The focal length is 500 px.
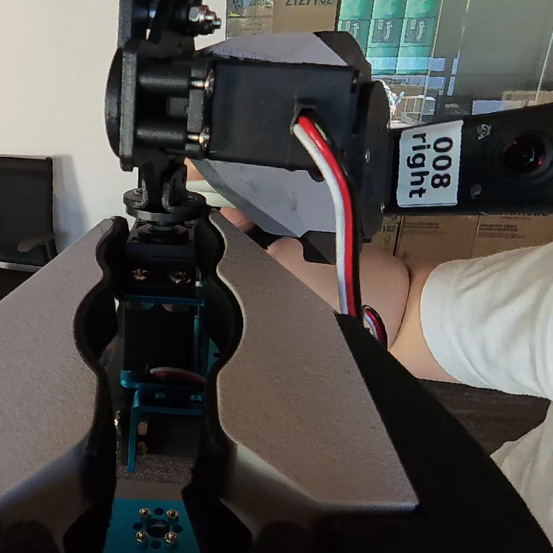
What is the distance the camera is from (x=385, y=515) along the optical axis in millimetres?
68

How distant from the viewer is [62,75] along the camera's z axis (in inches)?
82.39

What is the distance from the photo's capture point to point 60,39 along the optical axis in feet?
6.668

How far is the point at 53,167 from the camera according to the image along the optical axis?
7.206 feet

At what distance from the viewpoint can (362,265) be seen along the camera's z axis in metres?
0.456

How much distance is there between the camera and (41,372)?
0.250 ft

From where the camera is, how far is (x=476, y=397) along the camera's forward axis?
8.251 ft
